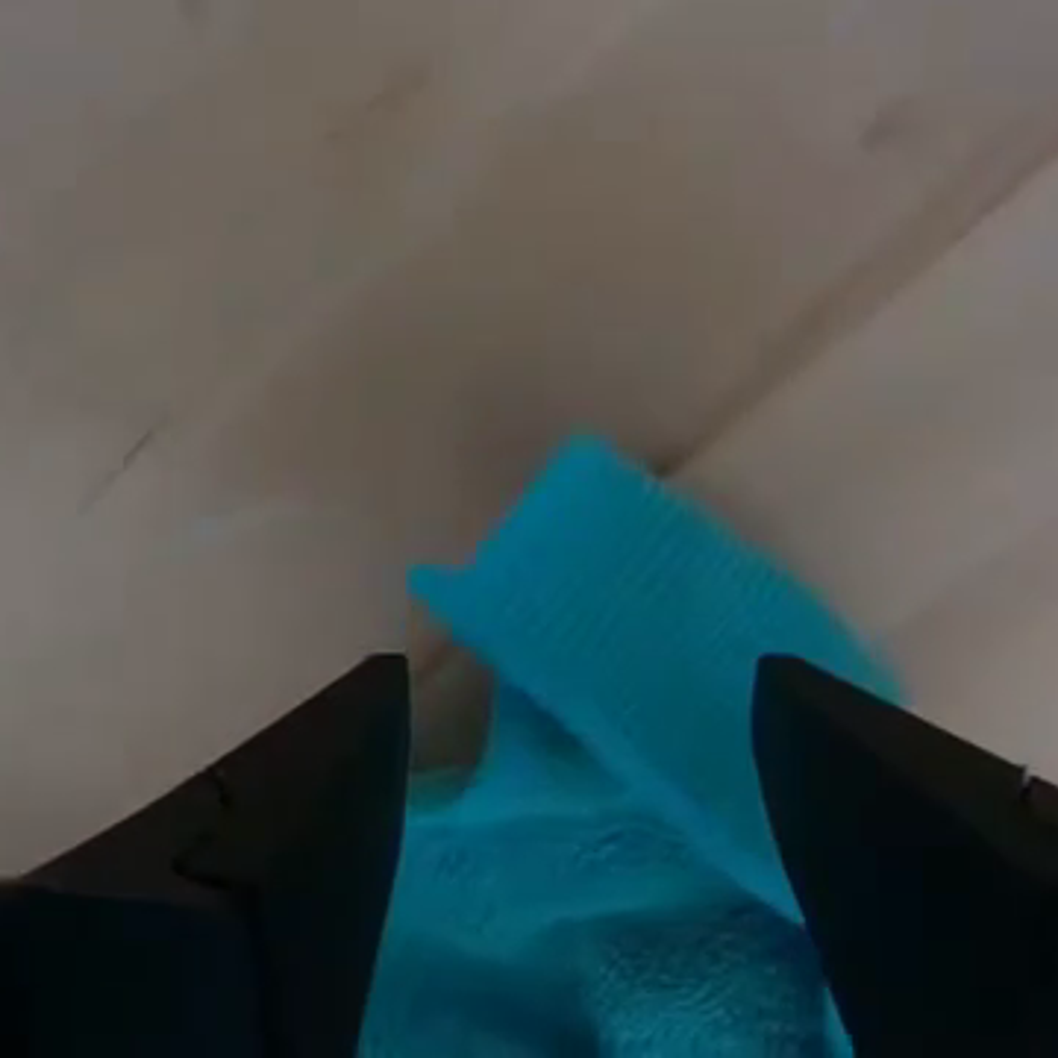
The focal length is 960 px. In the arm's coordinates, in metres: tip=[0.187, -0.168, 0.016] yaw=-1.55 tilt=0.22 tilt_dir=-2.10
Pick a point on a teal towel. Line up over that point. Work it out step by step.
Teal towel: pixel (595, 936)
Going straight down, the gripper lands at: (571, 648)
Error right in the picture ≈ 0.007 m
Error up in the picture ≈ -0.058 m
Picture right, in the arm's axes = (cos(yaw), sin(yaw)) = (cos(-1.55), sin(-1.55)) = (0.021, -1.000)
Picture up, in the arm's axes = (-sin(yaw), cos(yaw)) = (1.000, 0.021)
Move = error right × picture right + error up × picture up = 0.007 × (0.021, -1.000) + (-0.058) × (1.000, 0.021) = (-0.058, -0.008) m
Goal = tip + move = (0.187, -0.168) + (-0.058, -0.008) = (0.129, -0.176) m
Length of the move = √((-0.058)² + (-0.008)²) = 0.059 m
Lined up before moving (within 0.02 m)? 0.059 ≥ 0.02, so no
